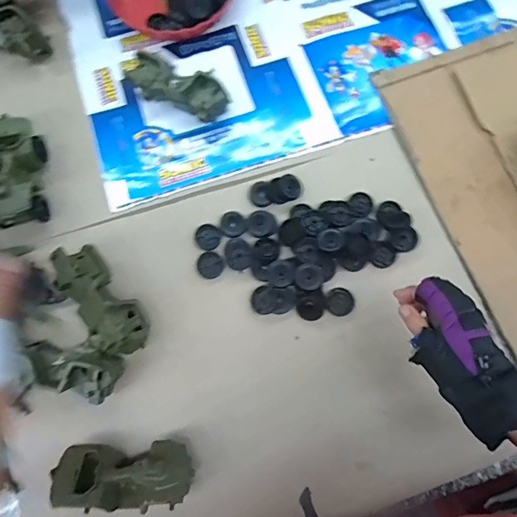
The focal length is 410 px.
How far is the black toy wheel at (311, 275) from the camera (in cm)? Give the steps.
Endpoints: (294, 277), (324, 277)
Physical size ≈ 4.6 cm
Size in pixels = 324 − 294 = 30 px
Distance from the camera = focal length × physical size / size in pixels = 410 × 4.6 / 30 = 62.9 cm
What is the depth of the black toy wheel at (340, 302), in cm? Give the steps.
Endpoints: (325, 302), (355, 302)
Physical size ≈ 4.7 cm
Size in pixels = 355 − 325 = 30 px
Distance from the camera = focal length × physical size / size in pixels = 410 × 4.7 / 30 = 64.2 cm
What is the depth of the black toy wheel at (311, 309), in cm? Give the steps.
Endpoints: (295, 308), (324, 308)
Physical size ≈ 4.3 cm
Size in pixels = 324 − 295 = 29 px
Distance from the camera = focal length × physical size / size in pixels = 410 × 4.3 / 29 = 60.8 cm
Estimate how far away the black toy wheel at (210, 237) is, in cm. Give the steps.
Endpoints: (194, 237), (222, 237)
Physical size ≈ 4.5 cm
Size in pixels = 222 − 194 = 28 px
Distance from the camera = focal length × physical size / size in pixels = 410 × 4.5 / 28 = 65.9 cm
